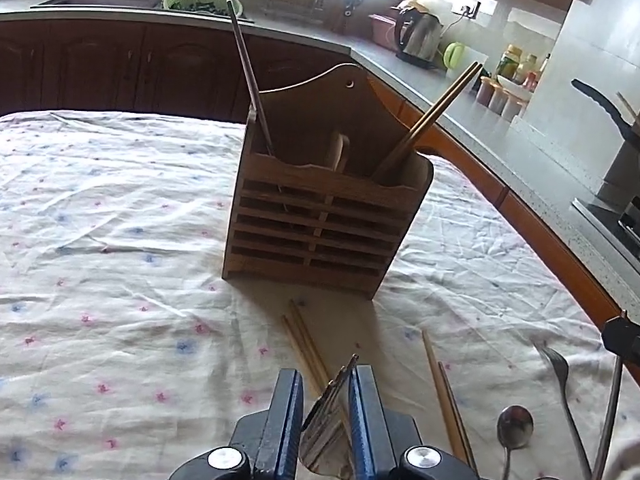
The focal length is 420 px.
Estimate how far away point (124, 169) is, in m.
0.430
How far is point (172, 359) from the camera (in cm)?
27.2
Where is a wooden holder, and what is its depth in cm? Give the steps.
Position in the image: (308, 222)
Opposite edges: (239, 163), (426, 191)
Span in the image = sqrt((426 - 239)**2 + (191 - 163)**2) = 189 px
Physical span ~ 14.3 cm
Distance = focal length * physical span / span in the image = 420 * 14.3 / 189 = 31.8 cm
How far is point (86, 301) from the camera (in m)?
0.281
